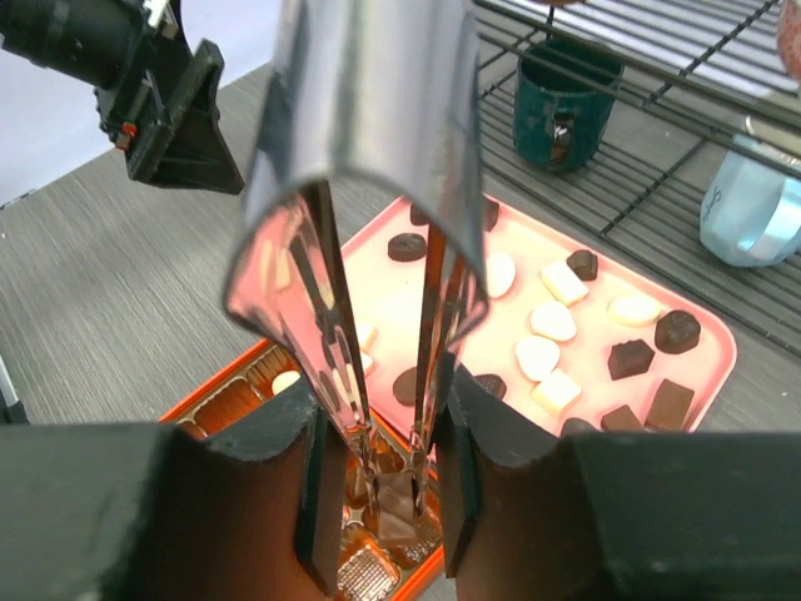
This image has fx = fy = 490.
> If this photo were flipped top-to-bottom, on which side would the teal mug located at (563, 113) appear, left or right?
right
> If this photo were mirrored left to right, would the teal mug end up on the left half?
yes
